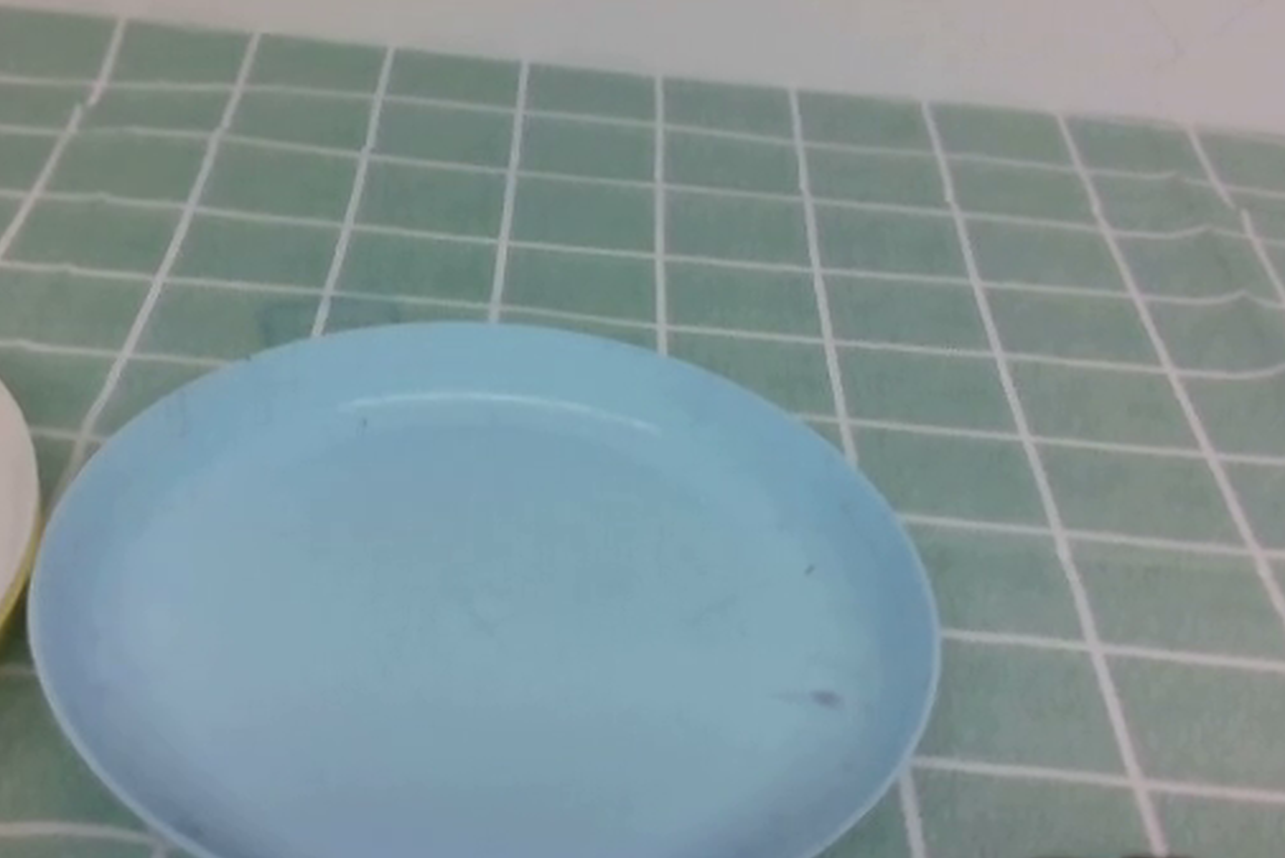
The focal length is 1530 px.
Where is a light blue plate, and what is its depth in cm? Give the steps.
Pixel: (472, 635)
Opposite edges: (31, 633), (937, 633)
Apparent span = 937 − 31 = 906 px
Physical span ≈ 18.8 cm
Depth = focal length × physical span ÷ apparent span = 1530 × 18.8 ÷ 906 = 31.7 cm
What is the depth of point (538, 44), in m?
0.581
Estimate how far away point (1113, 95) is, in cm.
59.0
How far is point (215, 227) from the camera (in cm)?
47.2
